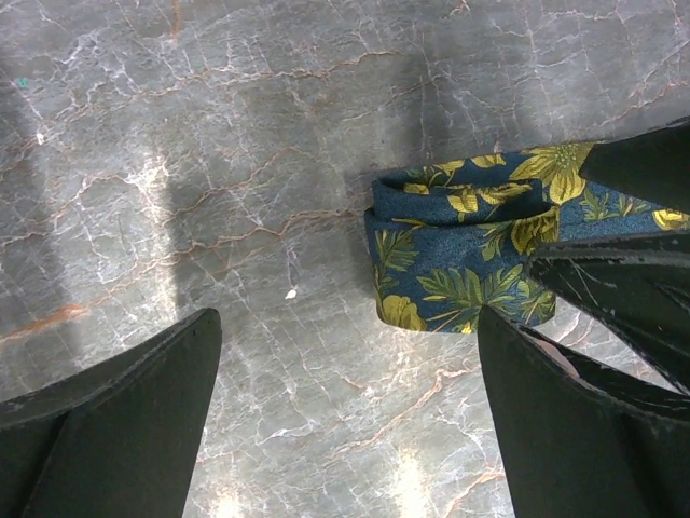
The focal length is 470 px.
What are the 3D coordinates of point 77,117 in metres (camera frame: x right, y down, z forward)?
(-0.094, -0.050, 0.165)

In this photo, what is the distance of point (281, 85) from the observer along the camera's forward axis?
17.5 centimetres

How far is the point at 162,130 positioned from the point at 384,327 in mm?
119

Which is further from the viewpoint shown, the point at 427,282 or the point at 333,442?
the point at 333,442

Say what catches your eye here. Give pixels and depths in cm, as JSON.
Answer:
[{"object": "roll", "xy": [455, 259], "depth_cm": 16.0}]

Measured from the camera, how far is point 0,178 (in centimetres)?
16.5

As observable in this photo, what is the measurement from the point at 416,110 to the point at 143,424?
0.148 m

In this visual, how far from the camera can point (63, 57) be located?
0.160 metres

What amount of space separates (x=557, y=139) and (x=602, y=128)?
22mm

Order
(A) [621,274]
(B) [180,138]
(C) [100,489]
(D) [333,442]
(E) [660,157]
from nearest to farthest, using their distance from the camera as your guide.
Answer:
1. (C) [100,489]
2. (A) [621,274]
3. (E) [660,157]
4. (B) [180,138]
5. (D) [333,442]

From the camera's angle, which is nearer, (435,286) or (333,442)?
(435,286)

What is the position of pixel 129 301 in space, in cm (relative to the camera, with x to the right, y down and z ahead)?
(-8.4, 1.7, 18.3)

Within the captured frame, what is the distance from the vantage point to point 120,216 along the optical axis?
0.175m

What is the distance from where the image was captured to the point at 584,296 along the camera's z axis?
13.1cm

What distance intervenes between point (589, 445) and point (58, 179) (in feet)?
0.594

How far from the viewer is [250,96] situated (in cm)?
17.4

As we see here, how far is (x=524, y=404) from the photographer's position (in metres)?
0.106

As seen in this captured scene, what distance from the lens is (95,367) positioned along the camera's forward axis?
0.320ft
